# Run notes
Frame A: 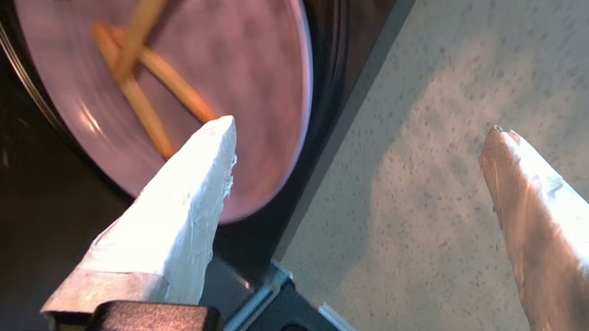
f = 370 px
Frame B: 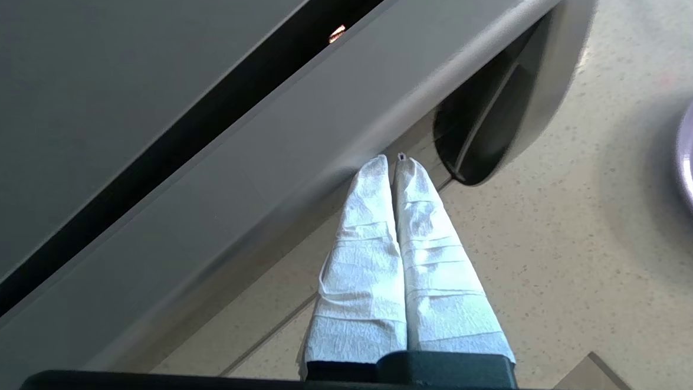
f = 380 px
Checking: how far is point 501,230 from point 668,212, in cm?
approximately 15.6 cm
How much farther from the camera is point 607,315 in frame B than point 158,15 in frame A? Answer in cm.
11.5 cm
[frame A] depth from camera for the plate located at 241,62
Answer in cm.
approximately 21.3 cm
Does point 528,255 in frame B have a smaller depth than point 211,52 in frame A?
no
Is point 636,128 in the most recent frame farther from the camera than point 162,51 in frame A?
yes
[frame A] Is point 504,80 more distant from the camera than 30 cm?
no
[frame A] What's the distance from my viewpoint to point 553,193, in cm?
approximately 8.6 cm
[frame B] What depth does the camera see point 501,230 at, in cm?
approximately 36.3 cm
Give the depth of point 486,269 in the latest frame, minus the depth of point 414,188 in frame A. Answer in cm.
9.5 cm
